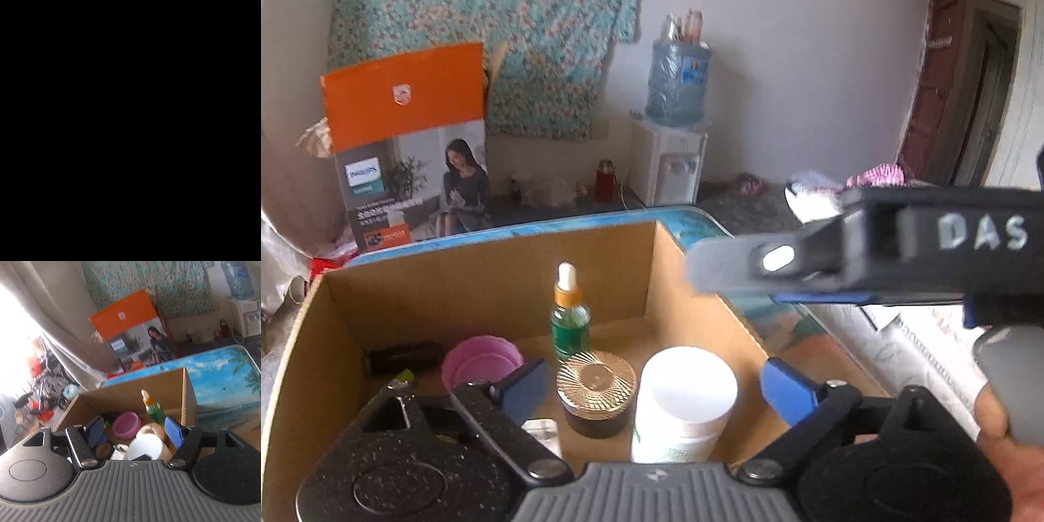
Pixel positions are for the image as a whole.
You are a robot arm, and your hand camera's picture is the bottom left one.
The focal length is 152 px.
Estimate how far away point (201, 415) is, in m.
0.31
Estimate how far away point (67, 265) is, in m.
1.20
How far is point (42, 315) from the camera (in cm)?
110.6
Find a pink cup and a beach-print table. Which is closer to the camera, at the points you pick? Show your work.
Pink cup: pixel (127, 425), depth ≈ 39.4 cm
Beach-print table: pixel (232, 385), depth ≈ 32.5 cm
Compare the depths: 32.5 < 39.4
Closer: beach-print table
